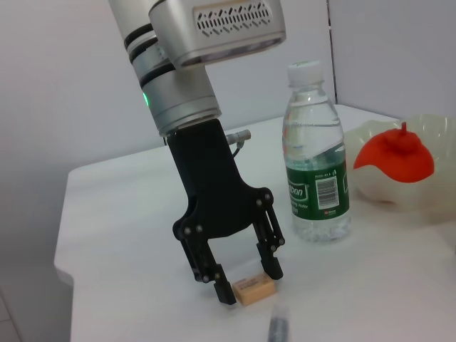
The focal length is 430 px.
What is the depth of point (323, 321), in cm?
33.0
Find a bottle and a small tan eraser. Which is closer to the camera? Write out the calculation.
Bottle: at (313, 164), depth: about 40.6 cm
Small tan eraser: at (254, 288), depth: about 36.7 cm
Depths: 36.7 < 40.6
Closer to the camera: small tan eraser
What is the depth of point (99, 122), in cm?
86.8
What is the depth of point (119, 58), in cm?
84.2
